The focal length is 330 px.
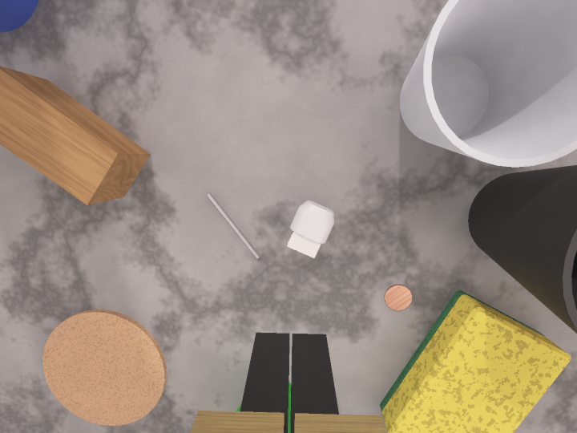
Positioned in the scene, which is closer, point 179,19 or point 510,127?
point 510,127

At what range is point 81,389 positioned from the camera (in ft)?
0.82

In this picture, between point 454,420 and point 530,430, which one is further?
point 530,430

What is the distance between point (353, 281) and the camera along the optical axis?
0.23 m

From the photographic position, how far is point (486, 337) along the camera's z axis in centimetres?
20.0

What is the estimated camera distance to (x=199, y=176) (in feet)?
0.73

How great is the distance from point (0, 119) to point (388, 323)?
265 millimetres

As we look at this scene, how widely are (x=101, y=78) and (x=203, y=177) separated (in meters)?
0.09

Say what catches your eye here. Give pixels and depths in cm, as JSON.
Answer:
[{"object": "coin", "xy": [397, 297], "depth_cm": 22.6}, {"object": "sponge", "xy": [473, 374], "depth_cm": 20.4}, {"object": "plug", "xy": [310, 228], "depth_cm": 20.2}, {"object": "cup", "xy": [533, 233], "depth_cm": 14.0}, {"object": "coaster", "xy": [104, 367], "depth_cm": 24.7}, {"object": "block", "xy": [66, 139], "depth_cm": 18.4}]

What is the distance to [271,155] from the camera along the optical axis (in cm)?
21.6

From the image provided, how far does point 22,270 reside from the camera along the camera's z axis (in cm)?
24.2

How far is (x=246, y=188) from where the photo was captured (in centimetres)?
22.1

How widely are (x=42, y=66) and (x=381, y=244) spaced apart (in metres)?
0.25

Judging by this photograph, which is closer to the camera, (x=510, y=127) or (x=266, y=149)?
(x=510, y=127)

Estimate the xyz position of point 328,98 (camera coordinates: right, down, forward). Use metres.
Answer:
(0.025, -0.073, 0.208)

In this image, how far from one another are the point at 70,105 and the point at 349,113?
169 mm

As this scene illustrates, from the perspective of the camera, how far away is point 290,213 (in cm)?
22.2

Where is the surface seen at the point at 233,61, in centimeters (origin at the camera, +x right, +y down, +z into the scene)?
(-3.4, -9.6, 20.7)
